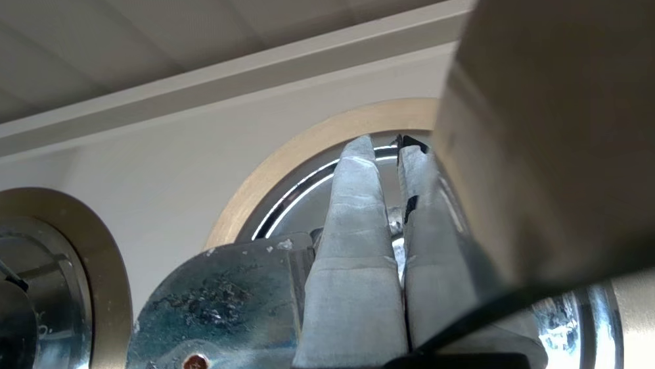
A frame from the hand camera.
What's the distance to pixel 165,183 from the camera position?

Close to 34.6 centimeters.

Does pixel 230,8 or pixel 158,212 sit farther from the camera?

Pixel 158,212 is further.

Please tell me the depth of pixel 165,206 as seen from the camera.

The camera is 33.8 centimeters from pixel 165,206.

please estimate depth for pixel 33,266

Somewhere near 35.0 centimeters.

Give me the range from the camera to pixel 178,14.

I'd estimate 29.1 centimeters.

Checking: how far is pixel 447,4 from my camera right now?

Somewhere near 28.3 centimeters.

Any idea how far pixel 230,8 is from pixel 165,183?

The distance is about 14.7 centimeters.

